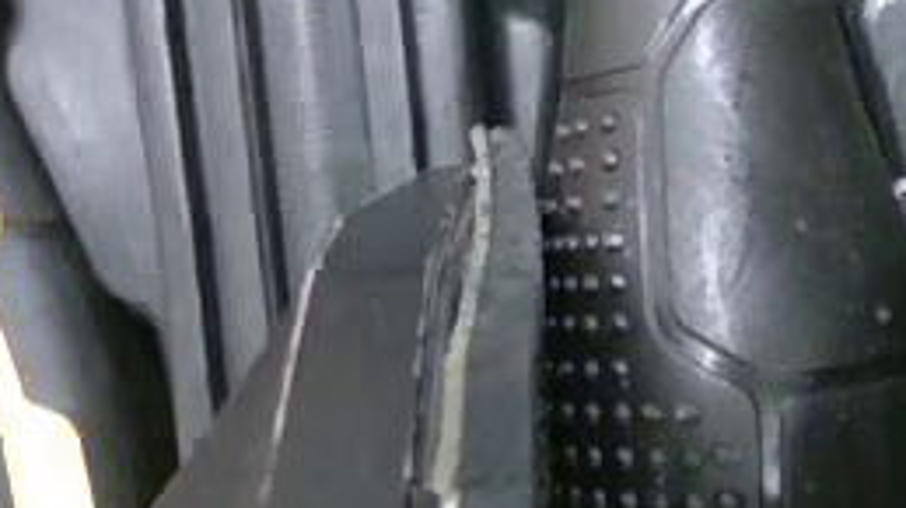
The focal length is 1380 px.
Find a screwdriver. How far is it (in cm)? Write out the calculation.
Location: (746, 352)
Edges: (548, 157), (876, 139)
Apparent size = √((876 − 548)² + (157 − 139)²) = 328 px
True size ≈ 2.0 cm
Distance from the camera = focal length × true size / apparent size = 1380 × 2.0 / 328 = 8.4 cm
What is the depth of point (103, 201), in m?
0.111
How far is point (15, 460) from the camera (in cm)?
11.1
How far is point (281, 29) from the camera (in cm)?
10.6
